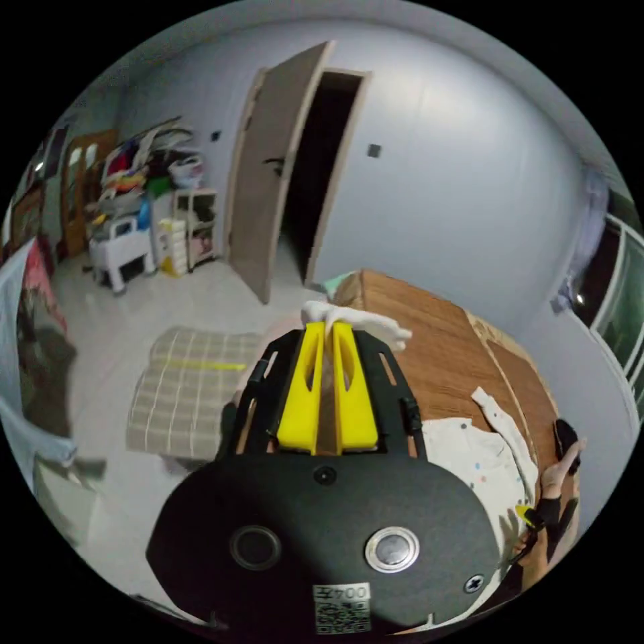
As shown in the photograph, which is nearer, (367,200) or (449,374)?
(449,374)

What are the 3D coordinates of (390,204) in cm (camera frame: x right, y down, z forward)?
(55.6, -107.8, 140.8)

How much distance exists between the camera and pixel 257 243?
1468 millimetres

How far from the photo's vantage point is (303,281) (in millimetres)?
2152

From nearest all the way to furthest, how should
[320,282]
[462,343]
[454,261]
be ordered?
1. [462,343]
2. [454,261]
3. [320,282]

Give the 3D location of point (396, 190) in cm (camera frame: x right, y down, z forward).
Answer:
(60.1, -118.0, 130.9)

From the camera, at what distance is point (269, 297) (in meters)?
1.686

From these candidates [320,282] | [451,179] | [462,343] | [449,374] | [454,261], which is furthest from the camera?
[320,282]

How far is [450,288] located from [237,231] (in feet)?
7.496

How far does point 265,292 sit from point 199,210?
108.3 cm

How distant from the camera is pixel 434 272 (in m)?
1.680

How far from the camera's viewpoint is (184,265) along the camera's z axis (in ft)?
5.218

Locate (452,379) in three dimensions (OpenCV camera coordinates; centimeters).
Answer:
(48.8, 20.0, 62.5)

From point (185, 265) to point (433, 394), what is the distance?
229.5 centimetres

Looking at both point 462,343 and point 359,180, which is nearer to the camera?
point 462,343

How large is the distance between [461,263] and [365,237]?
1003 millimetres

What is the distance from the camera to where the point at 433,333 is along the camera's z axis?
2.716 feet

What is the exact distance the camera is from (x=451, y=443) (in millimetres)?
413

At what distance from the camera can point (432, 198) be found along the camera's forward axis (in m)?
1.260

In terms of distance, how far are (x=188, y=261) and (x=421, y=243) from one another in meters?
2.336

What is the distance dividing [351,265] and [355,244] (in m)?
0.224

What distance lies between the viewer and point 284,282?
2.037m
